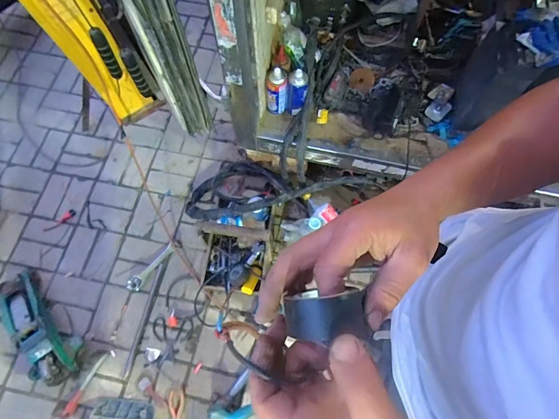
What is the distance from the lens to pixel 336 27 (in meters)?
1.133

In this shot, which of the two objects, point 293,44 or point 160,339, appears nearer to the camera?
point 293,44

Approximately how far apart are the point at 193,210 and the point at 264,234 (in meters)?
0.331

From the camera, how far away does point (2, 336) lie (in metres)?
1.192

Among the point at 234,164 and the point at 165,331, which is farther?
the point at 234,164

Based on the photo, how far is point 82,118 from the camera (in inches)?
57.47

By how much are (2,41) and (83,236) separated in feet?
3.352

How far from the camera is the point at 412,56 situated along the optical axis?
3.788ft

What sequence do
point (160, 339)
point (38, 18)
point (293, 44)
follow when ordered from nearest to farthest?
1. point (38, 18)
2. point (293, 44)
3. point (160, 339)

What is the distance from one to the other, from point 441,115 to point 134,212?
118.6cm

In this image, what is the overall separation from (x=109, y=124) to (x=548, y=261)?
1570 mm

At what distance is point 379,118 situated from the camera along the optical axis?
3.677 ft

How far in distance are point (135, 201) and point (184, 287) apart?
40.9 centimetres

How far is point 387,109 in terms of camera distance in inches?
45.68

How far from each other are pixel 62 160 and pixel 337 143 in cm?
112.4

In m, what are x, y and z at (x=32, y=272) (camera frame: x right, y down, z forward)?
(-0.904, 0.232, 1.259)

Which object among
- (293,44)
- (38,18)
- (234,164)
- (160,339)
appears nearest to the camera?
(38,18)

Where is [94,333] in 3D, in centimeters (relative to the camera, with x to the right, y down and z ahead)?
(-64.1, 43.0, 119.1)

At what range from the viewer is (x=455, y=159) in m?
0.297

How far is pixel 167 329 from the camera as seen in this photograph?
3.936ft

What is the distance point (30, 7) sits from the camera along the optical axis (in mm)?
726

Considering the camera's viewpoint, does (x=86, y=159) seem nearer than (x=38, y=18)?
No

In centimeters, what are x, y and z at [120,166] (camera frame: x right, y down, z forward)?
(-65.8, -17.6, 142.4)
